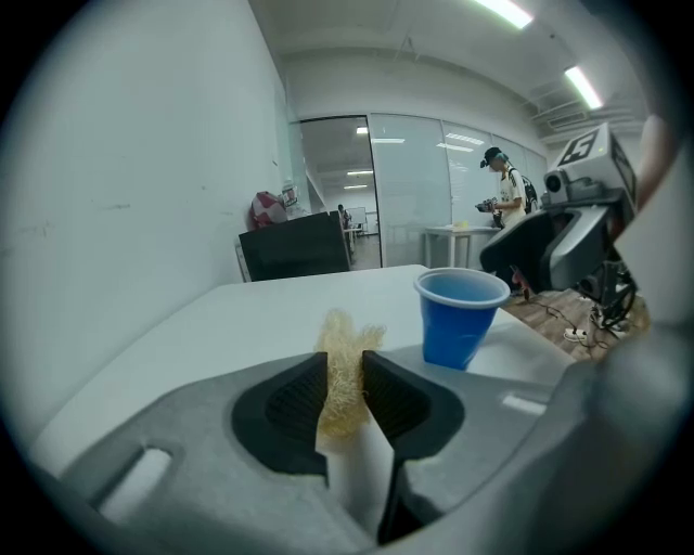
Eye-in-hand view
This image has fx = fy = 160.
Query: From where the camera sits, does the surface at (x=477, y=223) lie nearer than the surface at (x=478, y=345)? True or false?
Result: false
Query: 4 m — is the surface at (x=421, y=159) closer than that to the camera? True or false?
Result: true
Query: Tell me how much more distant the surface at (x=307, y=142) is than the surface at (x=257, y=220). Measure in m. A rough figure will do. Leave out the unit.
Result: 1.3
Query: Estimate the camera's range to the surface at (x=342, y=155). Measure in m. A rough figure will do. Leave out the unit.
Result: 2.3
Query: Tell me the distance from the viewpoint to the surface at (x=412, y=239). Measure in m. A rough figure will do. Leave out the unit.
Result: 2.1
